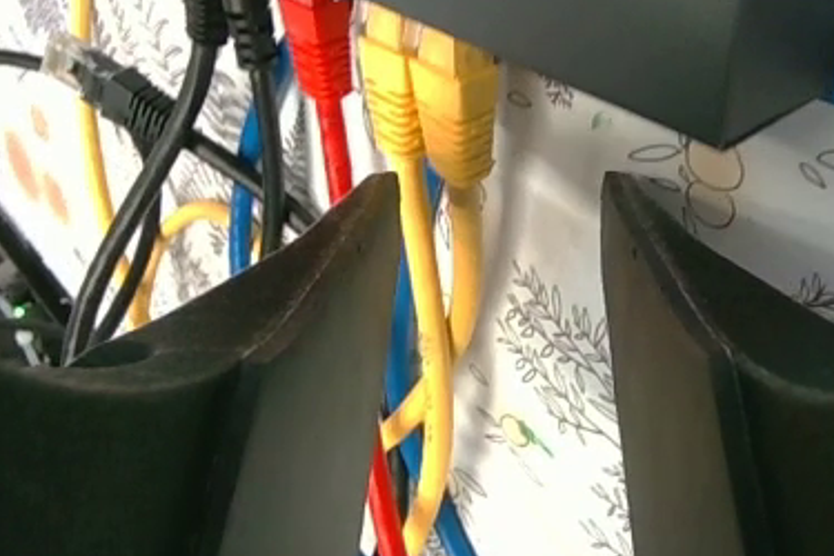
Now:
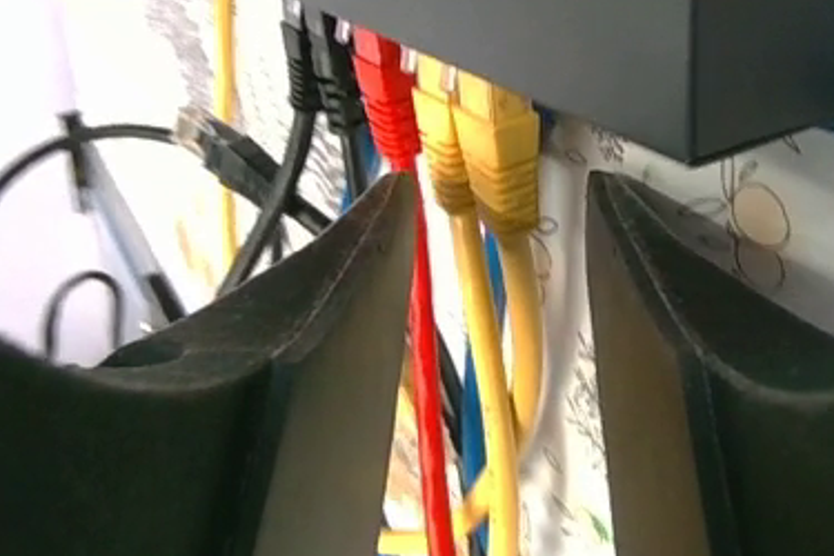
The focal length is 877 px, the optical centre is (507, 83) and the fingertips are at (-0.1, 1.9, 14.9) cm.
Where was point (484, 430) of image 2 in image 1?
[420, 356]
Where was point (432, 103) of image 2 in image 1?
[383, 53]
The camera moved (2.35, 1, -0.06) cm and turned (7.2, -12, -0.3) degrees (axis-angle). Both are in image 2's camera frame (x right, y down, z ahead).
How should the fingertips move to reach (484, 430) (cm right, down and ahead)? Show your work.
In image 1: (420, 356)
Lens distortion: small
With the camera's turn undone = (420, 356) rotated by (-7.2, 12, 0.3) degrees = (603, 483)
Disparity in x = 603 - 484 = 119 px
Pixels from centre = 603 - 507 = 96 px
Depth = (focal length × move right - pixels from centre × move ahead) / disparity = (877 × 2.35 - 96 × (-0.06)) / 119 = (2060.95 - (-5.76)) / 119 = 2066.71 / 119 = 17.4 cm
Right of the camera = (x - centre x) × depth / focal length = (484 - 507) × 17.4 / 877 = -0.5 cm
Down from the camera = (y - centre y) × depth / focal length = (430 - 83) × 17.4 / 877 = 6.9 cm
From the fingertips = (right, down, depth) - fingertips = (-0.5, 6.9, 17.4) - (-0.1, 1.9, 14.9) = (-0.4, 5.0, 2.5) cm
Between the fingers? no
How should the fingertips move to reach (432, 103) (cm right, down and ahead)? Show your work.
In image 1: (383, 53)
Lens distortion: small
With the camera's turn undone = (383, 53) rotated by (-7.2, 12, 0.3) degrees = (568, 163)
Disparity in x = 568 - 432 = 136 px
Pixels from centre = 568 - 507 = 61 px
Depth = (focal length × move right - pixels from centre × move ahead) / disparity = (877 × 2.35 - 61 × (-0.06)) / 136 = (2060.95 - (-3.66)) / 136 = 2064.61 / 136 = 15.2 cm
Right of the camera = (x - centre x) × depth / focal length = (432 - 507) × 15.2 / 877 = -1.3 cm
Down from the camera = (y - centre y) × depth / focal length = (103 - 83) × 15.2 / 877 = 0.3 cm
From the fingertips = (right, down, depth) - fingertips = (-1.3, 0.3, 15.2) - (-0.1, 1.9, 14.9) = (-1.2, -1.6, 0.3) cm
Between the fingers? maybe
